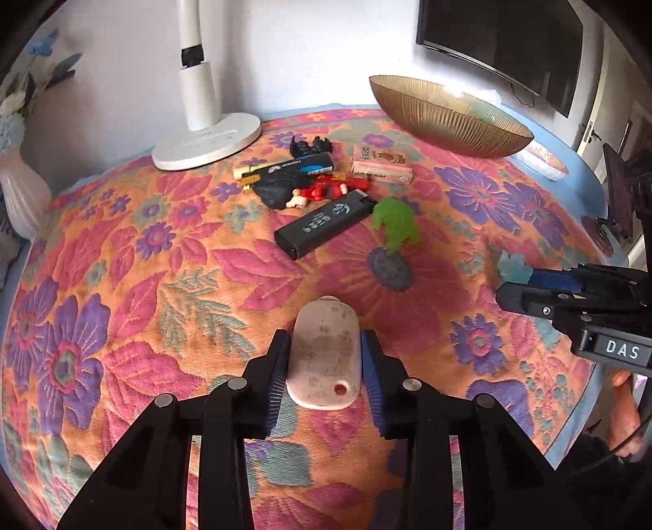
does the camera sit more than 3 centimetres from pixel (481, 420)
Yes.

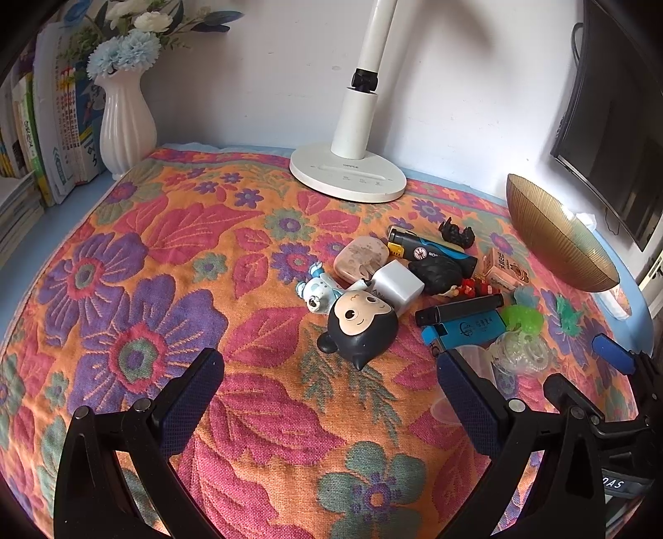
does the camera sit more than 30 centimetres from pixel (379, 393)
No.

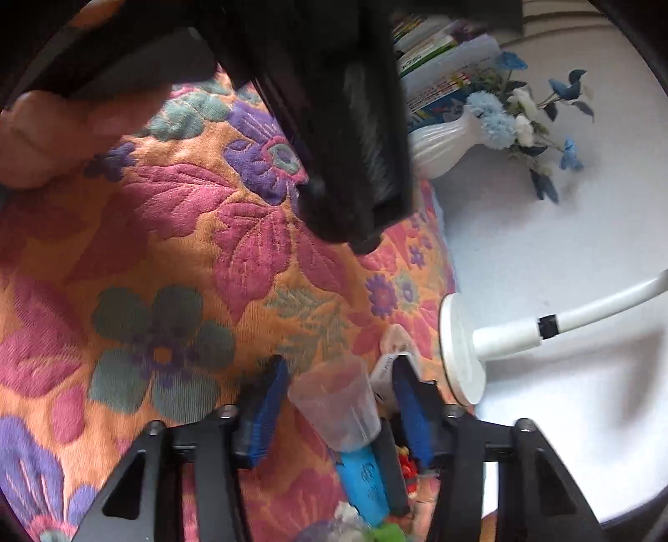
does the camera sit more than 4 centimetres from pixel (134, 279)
Yes.

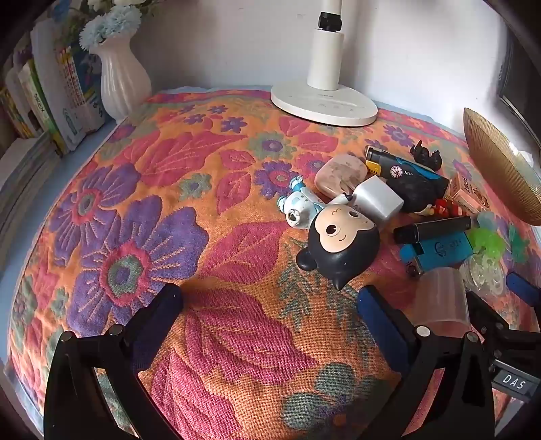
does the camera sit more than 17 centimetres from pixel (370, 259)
No.

